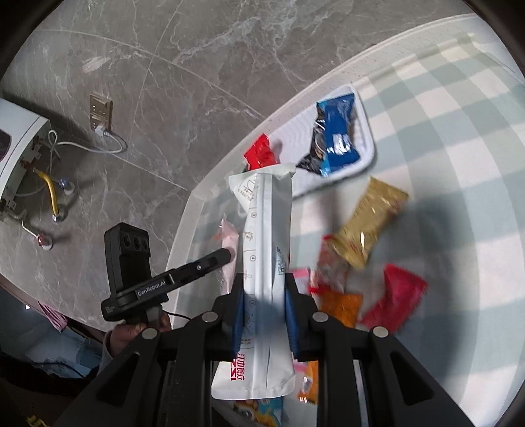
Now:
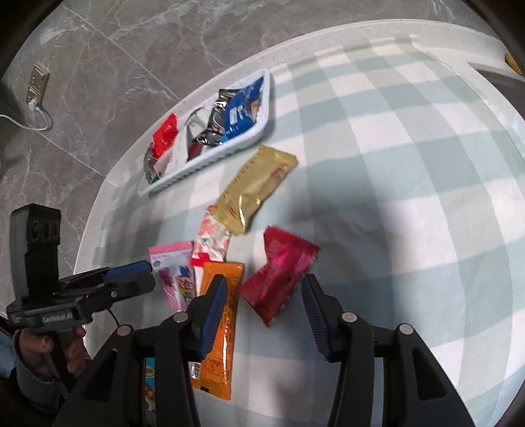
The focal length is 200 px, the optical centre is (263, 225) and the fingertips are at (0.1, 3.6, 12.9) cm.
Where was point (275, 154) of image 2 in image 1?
[388, 190]
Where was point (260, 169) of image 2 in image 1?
[376, 205]
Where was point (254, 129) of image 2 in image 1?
[362, 161]
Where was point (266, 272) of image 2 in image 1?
[385, 305]
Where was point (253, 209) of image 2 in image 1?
[372, 245]
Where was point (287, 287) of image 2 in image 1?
[402, 319]
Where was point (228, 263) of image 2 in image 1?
[349, 294]
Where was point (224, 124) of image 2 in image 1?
[326, 148]
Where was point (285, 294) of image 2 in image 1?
[400, 325]
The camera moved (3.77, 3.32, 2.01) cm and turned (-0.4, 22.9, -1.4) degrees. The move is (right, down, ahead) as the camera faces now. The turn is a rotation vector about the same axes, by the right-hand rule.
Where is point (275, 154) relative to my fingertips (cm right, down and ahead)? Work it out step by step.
Match in image 1: (388, 190)
Lens distortion: significant, but it mostly cancels in the depth
Corrected for the turn = (388, 190) rotated by (0.4, -22.9, 1.4) degrees = (296, 195)
Parallax in y = 195 - 154 = 41 px
Pixels from centre = 195 - 225 = -30 px
Depth = (focal length * move down - pixels from centre * move ahead) / parallax = (200 * 3.32 - (-30) * 2.01) / 41 = (664 - (-60.3)) / 41 = 724.3 / 41 = 17.7 cm
Right of the camera: about 1.2 cm
Down from the camera: about -6.5 cm
Offset = (right, down, depth) - fingertips = (1.2, -6.5, 17.7) - (0.1, 3.6, 12.9) = (1.1, -10.1, 4.8) cm
Between the fingers? no
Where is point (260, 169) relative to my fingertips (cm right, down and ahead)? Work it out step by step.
Match in image 1: (376, 205)
Lens distortion: significant, but it mostly cancels in the depth
Corrected for the turn = (376, 205) rotated by (0.4, -22.9, 1.4) degrees = (286, 208)
Parallax in y = 208 - 169 = 39 px
Pixels from centre = 208 - 225 = -17 px
Depth = (focal length * move down - pixels from centre * move ahead) / parallax = (200 * 3.32 - (-17) * 2.01) / 39 = (664 - (-34.17)) / 39 = 698.17 / 39 = 17.9 cm
Right of the camera: about -0.2 cm
Down from the camera: about -5.2 cm
Offset = (right, down, depth) - fingertips = (-0.2, -5.2, 17.9) - (0.1, 3.6, 12.9) = (-0.3, -8.8, 5.0) cm
Between the fingers? no
